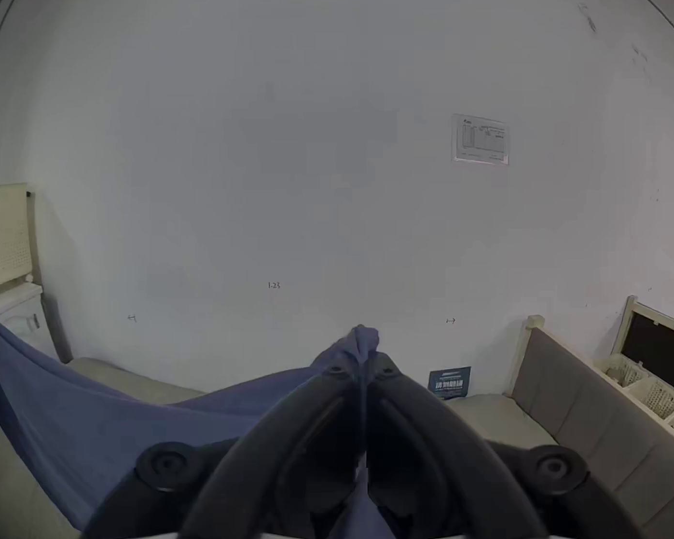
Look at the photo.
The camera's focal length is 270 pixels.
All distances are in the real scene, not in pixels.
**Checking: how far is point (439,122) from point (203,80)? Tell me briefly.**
Around 31.7 inches, point to point.

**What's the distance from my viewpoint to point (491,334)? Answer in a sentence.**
Point (491,334) sits about 36.1 inches away.

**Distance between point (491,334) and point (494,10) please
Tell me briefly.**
Roughly 50.4 inches in a straight line.

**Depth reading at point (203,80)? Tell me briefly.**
About 28.0 inches.

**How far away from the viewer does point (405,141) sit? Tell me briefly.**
Depth: 29.8 inches.

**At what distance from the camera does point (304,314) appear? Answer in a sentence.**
I'd estimate 35.5 inches.

